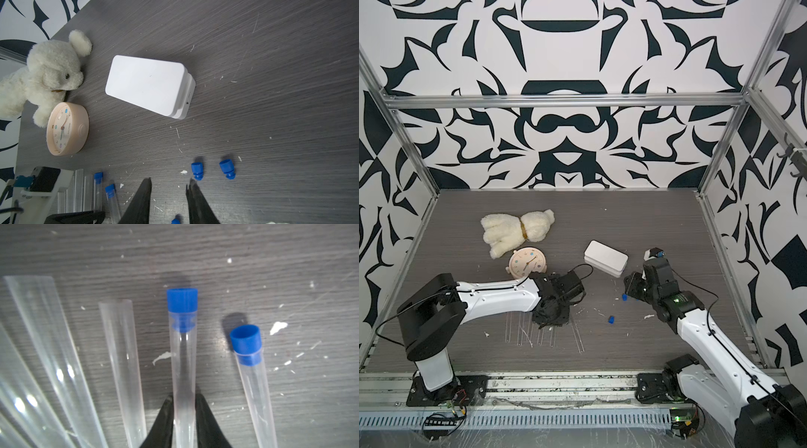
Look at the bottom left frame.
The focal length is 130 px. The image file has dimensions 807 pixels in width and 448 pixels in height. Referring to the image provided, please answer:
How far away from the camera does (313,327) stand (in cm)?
8.0

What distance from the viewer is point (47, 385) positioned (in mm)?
88

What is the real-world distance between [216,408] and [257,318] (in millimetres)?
72

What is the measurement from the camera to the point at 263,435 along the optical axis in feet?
0.37

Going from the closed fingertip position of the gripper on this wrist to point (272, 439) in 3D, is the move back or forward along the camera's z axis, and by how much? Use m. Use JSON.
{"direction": "forward", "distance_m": 0.019}

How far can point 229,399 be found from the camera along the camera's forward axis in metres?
0.10

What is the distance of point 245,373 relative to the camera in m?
0.09

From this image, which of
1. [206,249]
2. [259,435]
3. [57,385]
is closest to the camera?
[206,249]

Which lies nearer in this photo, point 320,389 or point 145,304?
point 145,304

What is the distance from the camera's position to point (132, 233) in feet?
0.20

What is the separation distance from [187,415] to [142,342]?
58 millimetres

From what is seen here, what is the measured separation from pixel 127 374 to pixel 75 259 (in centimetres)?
6.8

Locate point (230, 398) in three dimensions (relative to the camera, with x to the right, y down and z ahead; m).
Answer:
(0.039, 0.048, 0.098)

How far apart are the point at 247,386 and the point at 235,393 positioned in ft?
0.03

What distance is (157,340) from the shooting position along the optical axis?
8.0 centimetres

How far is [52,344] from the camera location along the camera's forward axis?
7.8cm

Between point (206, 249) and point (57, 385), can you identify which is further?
point (57, 385)

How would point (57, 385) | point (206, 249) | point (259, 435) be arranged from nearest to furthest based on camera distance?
1. point (206, 249)
2. point (57, 385)
3. point (259, 435)

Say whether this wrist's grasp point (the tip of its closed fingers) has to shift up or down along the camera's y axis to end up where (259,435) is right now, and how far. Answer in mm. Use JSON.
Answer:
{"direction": "down", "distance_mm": 37}

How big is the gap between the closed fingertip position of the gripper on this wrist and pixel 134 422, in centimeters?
4.0

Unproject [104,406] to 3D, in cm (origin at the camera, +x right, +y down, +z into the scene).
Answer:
(-5.9, 5.3, 9.6)

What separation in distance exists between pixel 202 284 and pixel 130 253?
4.0cm

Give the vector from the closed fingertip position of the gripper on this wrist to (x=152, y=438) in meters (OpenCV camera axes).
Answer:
(-0.013, -0.004, -0.037)

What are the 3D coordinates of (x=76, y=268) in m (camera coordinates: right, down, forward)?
(-0.054, -0.031, 0.065)

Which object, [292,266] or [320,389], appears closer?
[292,266]

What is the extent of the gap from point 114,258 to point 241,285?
0.07 meters

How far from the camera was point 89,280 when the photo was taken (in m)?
0.07
